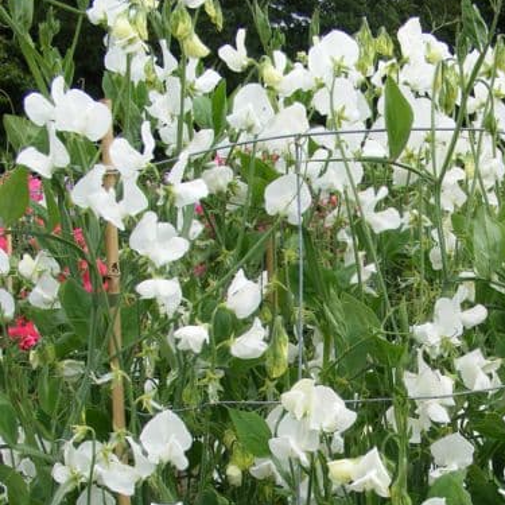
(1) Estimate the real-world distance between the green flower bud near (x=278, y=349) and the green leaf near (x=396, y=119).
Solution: About 0.21 m, straight-line.
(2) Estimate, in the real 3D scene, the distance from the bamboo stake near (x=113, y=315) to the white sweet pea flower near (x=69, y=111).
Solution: About 0.16 m, straight-line.
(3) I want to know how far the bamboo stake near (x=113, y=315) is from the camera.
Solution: That's 1.39 m.
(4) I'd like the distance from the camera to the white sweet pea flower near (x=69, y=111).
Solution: Depth: 1.34 m.
